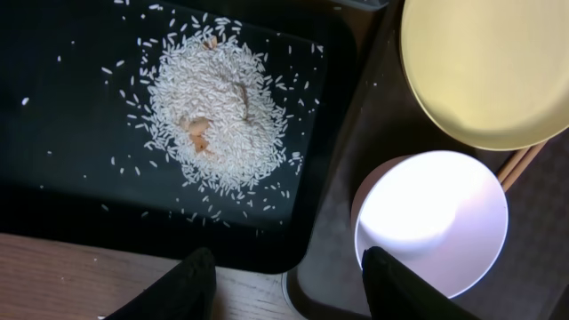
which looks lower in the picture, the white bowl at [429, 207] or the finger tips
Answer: the finger tips
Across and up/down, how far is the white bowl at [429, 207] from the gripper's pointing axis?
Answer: right: 12.8 cm; down: 7.8 cm
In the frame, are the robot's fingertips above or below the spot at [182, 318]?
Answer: above
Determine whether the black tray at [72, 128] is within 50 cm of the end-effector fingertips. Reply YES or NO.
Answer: YES
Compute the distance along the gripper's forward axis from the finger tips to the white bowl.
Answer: 14.1 cm
